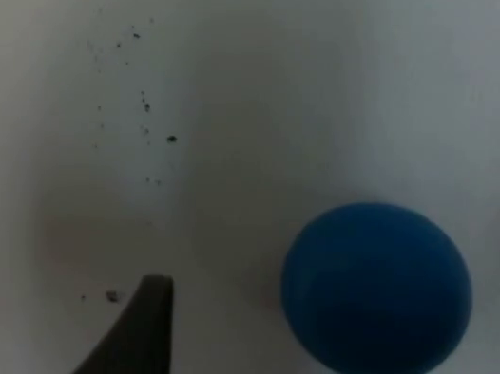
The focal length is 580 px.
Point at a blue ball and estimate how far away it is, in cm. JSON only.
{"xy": [378, 295], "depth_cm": 12.8}
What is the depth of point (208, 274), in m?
0.167
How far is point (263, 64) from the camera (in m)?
0.166
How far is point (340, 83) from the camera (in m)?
0.164
